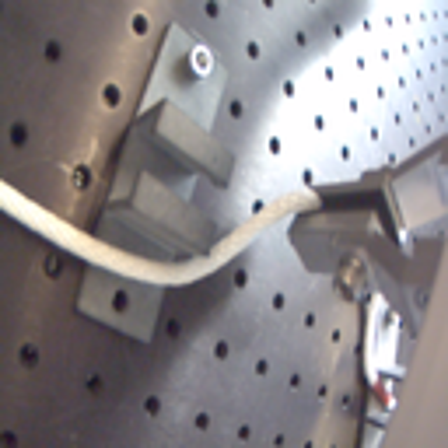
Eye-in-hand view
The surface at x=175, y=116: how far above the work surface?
2.7cm
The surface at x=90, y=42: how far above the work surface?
0.0cm
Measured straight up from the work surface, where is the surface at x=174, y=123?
2.7cm
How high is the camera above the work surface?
12.2cm
